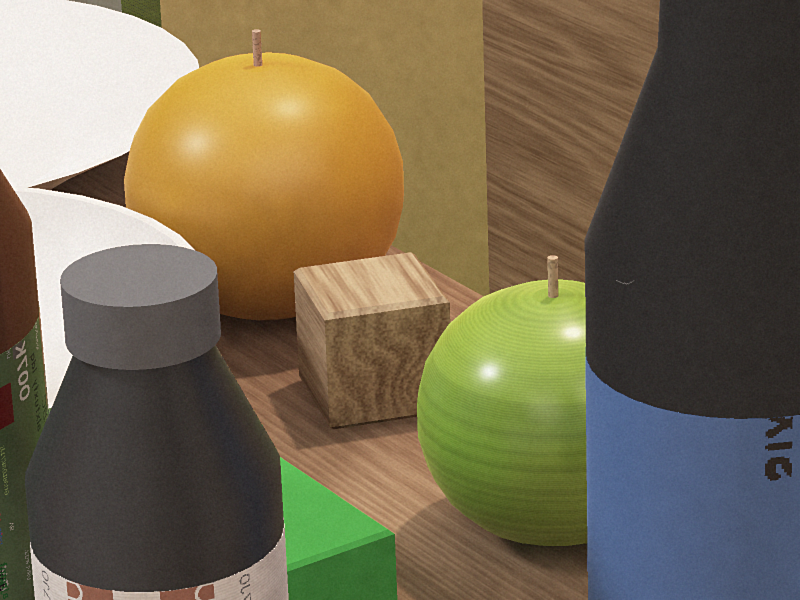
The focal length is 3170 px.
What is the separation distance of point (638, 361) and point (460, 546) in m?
0.203

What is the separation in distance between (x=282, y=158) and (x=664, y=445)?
29.7 centimetres

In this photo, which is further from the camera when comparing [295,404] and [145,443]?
[295,404]

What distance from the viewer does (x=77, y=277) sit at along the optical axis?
60.5cm

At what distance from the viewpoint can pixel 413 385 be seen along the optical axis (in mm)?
849

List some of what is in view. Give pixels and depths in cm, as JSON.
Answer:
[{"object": "bottle", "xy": [152, 445], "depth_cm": 59.9}]

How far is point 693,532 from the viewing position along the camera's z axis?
1.968 ft

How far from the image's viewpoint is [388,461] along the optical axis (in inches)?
32.71

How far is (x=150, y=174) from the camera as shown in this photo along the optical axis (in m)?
0.886

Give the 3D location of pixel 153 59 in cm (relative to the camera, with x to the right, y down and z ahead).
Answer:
(-8.3, -8.1, 106.5)

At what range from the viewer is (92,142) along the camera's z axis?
1.031 meters

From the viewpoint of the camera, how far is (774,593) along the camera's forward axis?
0.603 metres

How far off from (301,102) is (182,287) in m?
0.288

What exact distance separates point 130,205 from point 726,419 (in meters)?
0.343

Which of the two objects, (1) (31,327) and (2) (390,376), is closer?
(1) (31,327)

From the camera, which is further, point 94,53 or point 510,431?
point 94,53

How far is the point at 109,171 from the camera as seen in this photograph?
3.370 ft

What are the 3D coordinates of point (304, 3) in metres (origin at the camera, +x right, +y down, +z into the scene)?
(-0.064, -0.200, 2.136)
